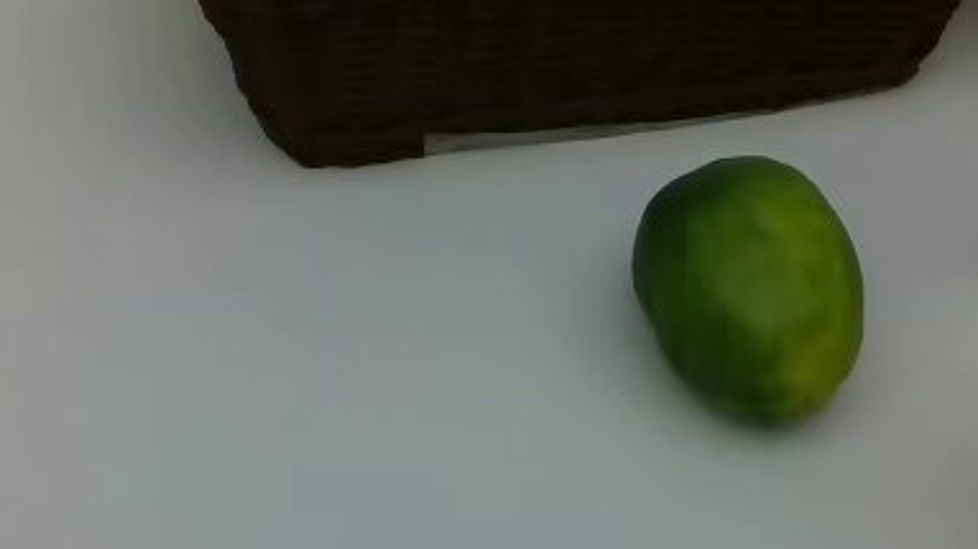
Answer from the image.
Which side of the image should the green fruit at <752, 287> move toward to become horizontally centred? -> left
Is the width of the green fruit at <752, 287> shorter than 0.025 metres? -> no
